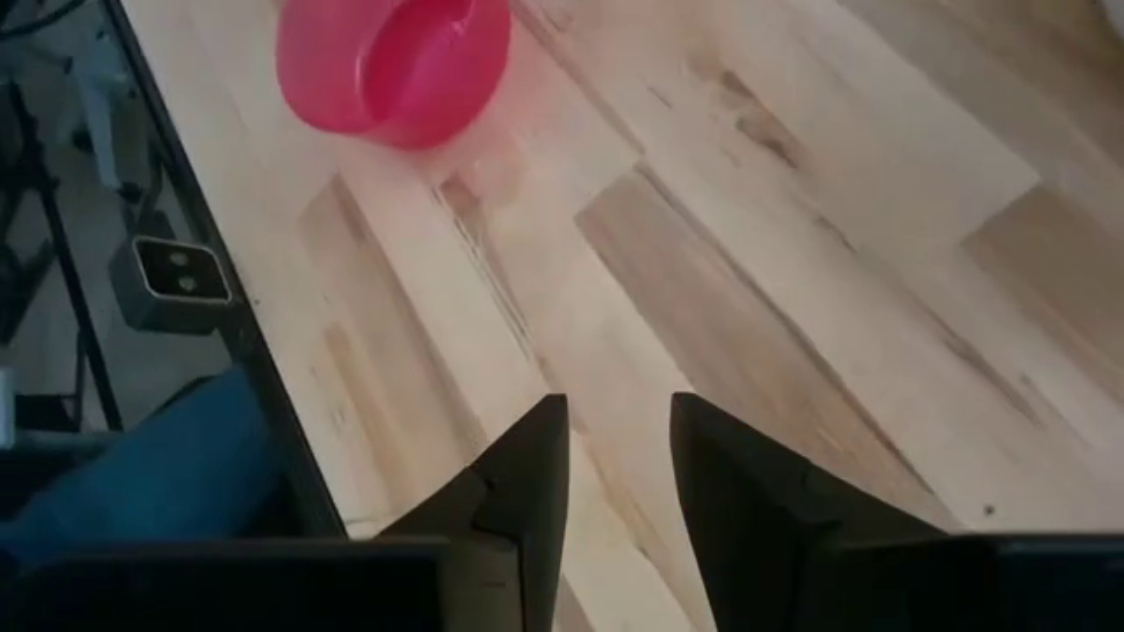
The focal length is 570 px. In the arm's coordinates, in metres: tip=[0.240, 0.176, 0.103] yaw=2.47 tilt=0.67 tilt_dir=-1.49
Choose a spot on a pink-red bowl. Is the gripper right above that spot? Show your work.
Pink-red bowl: pixel (394, 65)
Spot straight below the gripper: (752, 403)
Error right in the image ≈ -0.177 m
Error up in the image ≈ 0.174 m
Image right, in the arm's axes = (cos(yaw), sin(yaw)) = (cos(2.47), sin(2.47)) = (-0.783, 0.622)
Image up, in the arm's axes = (-sin(yaw), cos(yaw)) = (-0.622, -0.783)
Move = error right × image right + error up × image up = -0.177 × (-0.783, 0.622) + 0.174 × (-0.622, -0.783) = (0.030, -0.246) m
New position = tip + move = (0.240, 0.176) + (0.030, -0.246) = (0.270, -0.070) m
Distance to move = √(0.030² + (-0.246)²) = 0.248 m
Lined up (within 0.02 m)? 0.248 ≥ 0.02, so no
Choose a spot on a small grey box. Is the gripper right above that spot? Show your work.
Small grey box: pixel (172, 280)
Spot straight below the gripper: (752, 403)
Error right in the image ≈ -0.287 m
Error up in the image ≈ 0.061 m
Image right, in the arm's axes = (cos(yaw), sin(yaw)) = (cos(2.47), sin(2.47)) = (-0.783, 0.622)
Image up, in the arm's axes = (-sin(yaw), cos(yaw)) = (-0.622, -0.783)
Move = error right × image right + error up × image up = -0.287 × (-0.783, 0.622) + 0.061 × (-0.622, -0.783) = (0.187, -0.226) m
New position = tip + move = (0.240, 0.176) + (0.187, -0.226) = (0.427, -0.050) m
Distance to move = √(0.187² + (-0.226)²) = 0.293 m
Lined up (within 0.02 m)? 0.293 ≥ 0.02, so no
